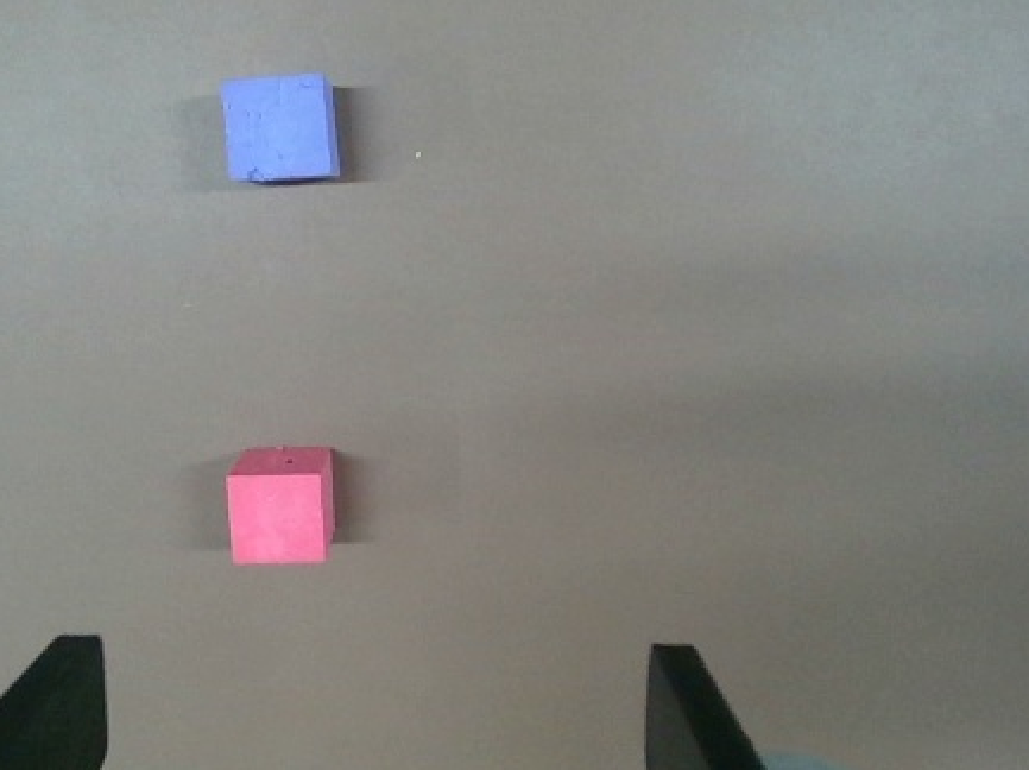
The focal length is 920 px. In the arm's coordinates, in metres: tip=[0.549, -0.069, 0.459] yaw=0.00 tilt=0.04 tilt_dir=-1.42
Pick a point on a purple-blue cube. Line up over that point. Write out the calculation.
Purple-blue cube: at (281, 129)
Spot straight below the gripper: (416, 352)
Gap right in the picture ≈ -0.076 m
Gap up in the picture ≈ 0.143 m
Picture right, in the arm's axes = (cos(yaw), sin(yaw)) = (cos(0.00), sin(0.00)) = (1.000, 0.000)
Picture up, in the arm's axes = (-sin(yaw), cos(yaw)) = (0.000, 1.000)
Move = gap right × picture right + gap up × picture up = -0.076 × (1.000, 0.000) + 0.143 × (0.000, 1.000) = (-0.076, 0.143) m
Target = tip + move = (0.549, -0.069) + (-0.076, 0.143) = (0.473, 0.074) m
Length of the move = √((-0.076)² + 0.143²) = 0.162 m
Lined up to begin with (within 0.02 m)? 0.162 ≥ 0.02, so no
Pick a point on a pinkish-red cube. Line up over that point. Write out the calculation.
Pinkish-red cube: at (276, 486)
Spot straight below the gripper: (416, 352)
Gap right in the picture ≈ -0.089 m
Gap up in the picture ≈ -0.077 m
Picture right, in the arm's axes = (cos(yaw), sin(yaw)) = (cos(0.00), sin(0.00)) = (1.000, 0.000)
Picture up, in the arm's axes = (-sin(yaw), cos(yaw)) = (0.000, 1.000)
Move = gap right × picture right + gap up × picture up = -0.089 × (1.000, 0.000) + (-0.077) × (0.000, 1.000) = (-0.089, -0.077) m
Target = tip + move = (0.549, -0.069) + (-0.089, -0.077) = (0.460, -0.146) m
Length of the move = √((-0.089)² + (-0.077)²) = 0.118 m
Lined up to begin with (within 0.02 m)? 0.118 ≥ 0.02, so no
